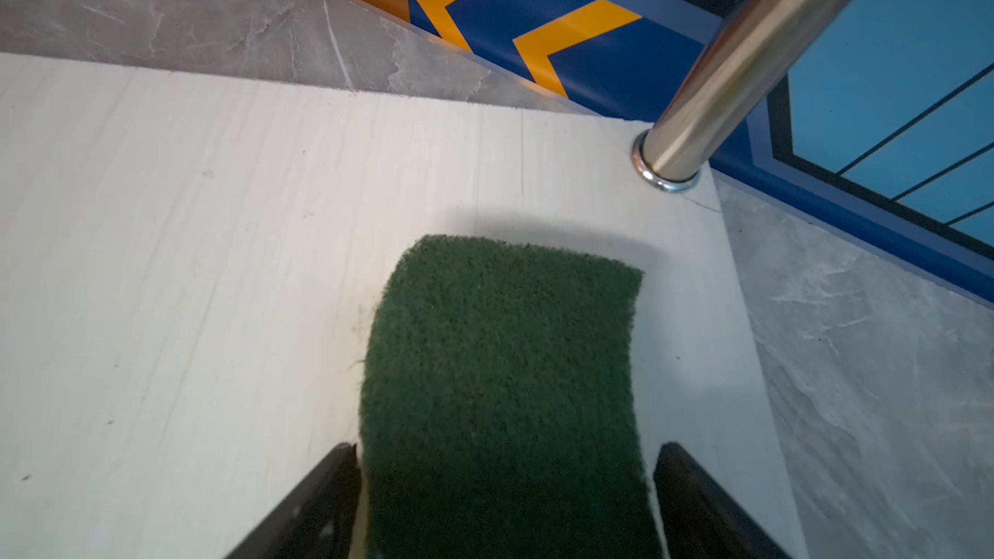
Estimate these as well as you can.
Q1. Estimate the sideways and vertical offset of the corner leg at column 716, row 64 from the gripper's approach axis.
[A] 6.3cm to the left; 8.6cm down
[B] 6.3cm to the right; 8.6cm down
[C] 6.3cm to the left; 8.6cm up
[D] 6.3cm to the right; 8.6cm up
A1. D

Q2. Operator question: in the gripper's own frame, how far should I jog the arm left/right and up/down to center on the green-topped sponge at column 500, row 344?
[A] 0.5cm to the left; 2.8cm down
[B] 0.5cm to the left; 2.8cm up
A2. B

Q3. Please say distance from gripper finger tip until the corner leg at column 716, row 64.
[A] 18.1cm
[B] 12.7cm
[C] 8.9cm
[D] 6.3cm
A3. B

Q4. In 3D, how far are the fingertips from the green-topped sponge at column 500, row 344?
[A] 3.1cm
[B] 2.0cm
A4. A

